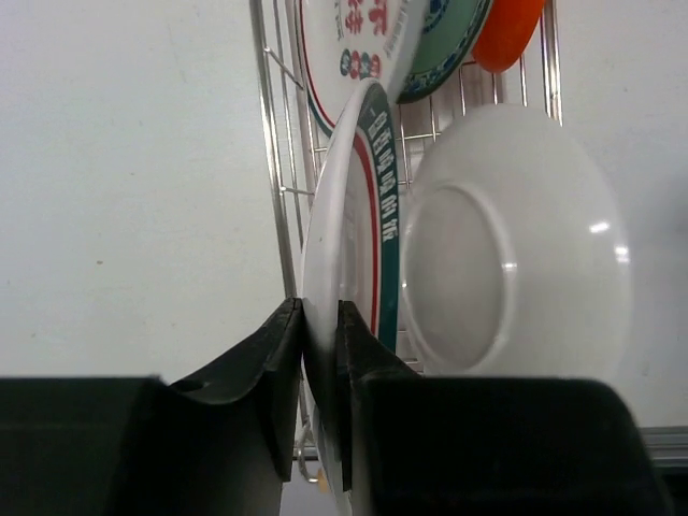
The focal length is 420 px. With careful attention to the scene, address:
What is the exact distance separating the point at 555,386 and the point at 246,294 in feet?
1.35

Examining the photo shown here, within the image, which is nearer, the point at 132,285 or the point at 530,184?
the point at 530,184

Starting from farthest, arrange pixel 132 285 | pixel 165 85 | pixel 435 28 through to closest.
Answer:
pixel 132 285
pixel 165 85
pixel 435 28

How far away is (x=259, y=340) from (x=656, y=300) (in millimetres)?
416

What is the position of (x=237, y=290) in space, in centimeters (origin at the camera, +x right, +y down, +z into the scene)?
(-10.1, 2.9, 43.0)

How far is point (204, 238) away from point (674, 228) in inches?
17.23

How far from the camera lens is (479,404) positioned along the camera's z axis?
0.03m

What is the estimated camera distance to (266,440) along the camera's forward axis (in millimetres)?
73

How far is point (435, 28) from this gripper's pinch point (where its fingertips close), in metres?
0.20

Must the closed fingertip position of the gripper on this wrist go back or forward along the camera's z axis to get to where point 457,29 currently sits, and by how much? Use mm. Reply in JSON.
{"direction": "forward", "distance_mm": 94}

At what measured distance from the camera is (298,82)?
397 millimetres

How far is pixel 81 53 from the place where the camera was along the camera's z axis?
0.42 m

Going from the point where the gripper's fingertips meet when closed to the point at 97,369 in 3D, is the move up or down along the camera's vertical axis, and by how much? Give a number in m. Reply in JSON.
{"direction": "down", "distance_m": 0.102}

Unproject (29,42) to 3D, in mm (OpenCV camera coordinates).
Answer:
(-314, -225, 429)

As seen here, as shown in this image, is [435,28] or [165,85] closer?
[435,28]

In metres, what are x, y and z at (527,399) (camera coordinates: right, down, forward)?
(0.015, 0.011, 0.033)

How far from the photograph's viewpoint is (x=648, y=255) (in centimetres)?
37.6

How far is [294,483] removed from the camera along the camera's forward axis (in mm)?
439

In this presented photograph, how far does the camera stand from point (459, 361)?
0.661ft

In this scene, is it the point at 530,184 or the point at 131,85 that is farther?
the point at 131,85

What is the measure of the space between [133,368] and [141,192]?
189 millimetres

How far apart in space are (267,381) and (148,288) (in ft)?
1.34

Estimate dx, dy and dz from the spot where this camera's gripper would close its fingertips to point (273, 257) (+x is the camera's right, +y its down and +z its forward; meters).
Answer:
(-0.057, -0.021, 0.272)

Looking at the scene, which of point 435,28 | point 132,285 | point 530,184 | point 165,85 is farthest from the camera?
point 132,285

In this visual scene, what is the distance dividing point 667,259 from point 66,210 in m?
0.59

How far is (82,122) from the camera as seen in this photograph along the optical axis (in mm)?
429

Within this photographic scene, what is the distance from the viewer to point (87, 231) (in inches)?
17.44
